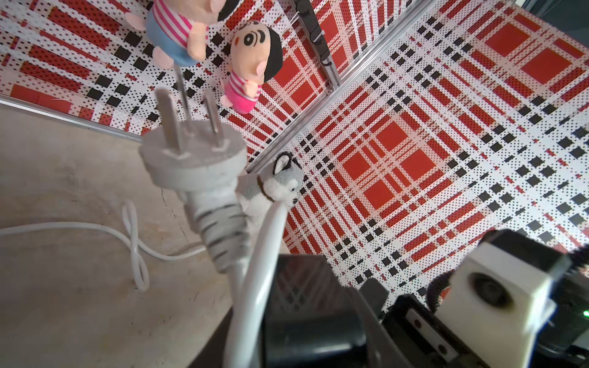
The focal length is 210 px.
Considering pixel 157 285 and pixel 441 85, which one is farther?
pixel 441 85

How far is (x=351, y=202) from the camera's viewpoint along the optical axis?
0.701 meters

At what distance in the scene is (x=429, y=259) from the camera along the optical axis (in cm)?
59.1

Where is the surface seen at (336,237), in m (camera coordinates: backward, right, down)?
(-0.708, 0.134, 0.179)

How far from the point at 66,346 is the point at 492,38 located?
1.038 m

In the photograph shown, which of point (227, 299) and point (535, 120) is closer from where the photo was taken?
point (227, 299)

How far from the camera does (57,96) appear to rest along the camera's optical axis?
14.91 inches

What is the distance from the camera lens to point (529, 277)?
104mm

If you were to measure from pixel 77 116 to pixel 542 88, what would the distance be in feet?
3.548

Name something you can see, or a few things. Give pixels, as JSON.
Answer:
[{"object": "plug", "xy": [190, 160]}]

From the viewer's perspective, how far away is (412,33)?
682mm

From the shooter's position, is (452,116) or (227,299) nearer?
(227,299)

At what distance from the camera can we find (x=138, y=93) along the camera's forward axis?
451mm

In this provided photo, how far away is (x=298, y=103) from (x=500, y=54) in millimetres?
592

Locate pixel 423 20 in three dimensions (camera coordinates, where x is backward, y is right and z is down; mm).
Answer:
(-672, 409, -493)

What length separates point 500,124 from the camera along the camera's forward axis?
1.838 feet

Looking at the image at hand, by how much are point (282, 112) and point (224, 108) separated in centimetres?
20.6

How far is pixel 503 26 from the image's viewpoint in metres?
0.582
